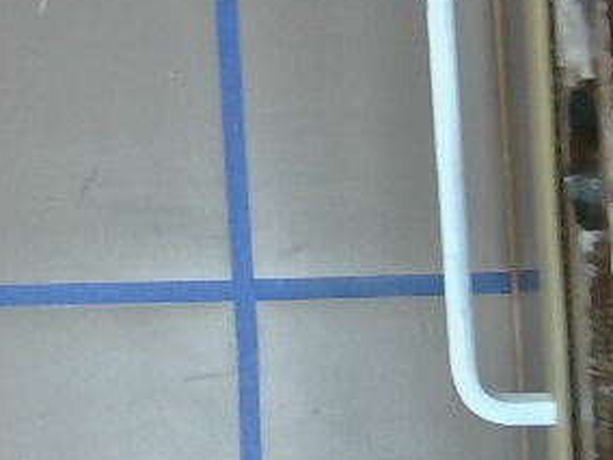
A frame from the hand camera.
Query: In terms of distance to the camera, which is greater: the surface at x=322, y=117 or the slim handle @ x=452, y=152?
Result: surface at x=322, y=117
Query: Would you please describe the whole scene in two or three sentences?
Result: A smooth greyish surface with a few faint marks is crossed by two strips of blue tape. Towards the right is a slim, pale bar with a rounded bend near its lower end. Along the right edge there is a yellowish strip, with a blurry, mottled area of brown, white and dark patches beyond it.
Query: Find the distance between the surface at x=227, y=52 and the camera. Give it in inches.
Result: 18.0
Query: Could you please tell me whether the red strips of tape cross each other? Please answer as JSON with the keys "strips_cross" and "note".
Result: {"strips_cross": true, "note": "The strips of tape do cross, but they are blue rather than red."}
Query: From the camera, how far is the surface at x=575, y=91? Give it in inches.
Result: 10.3
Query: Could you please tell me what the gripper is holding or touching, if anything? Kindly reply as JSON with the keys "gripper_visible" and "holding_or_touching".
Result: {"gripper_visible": false, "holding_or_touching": null}
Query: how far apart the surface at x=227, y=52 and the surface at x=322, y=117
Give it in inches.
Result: 2.0
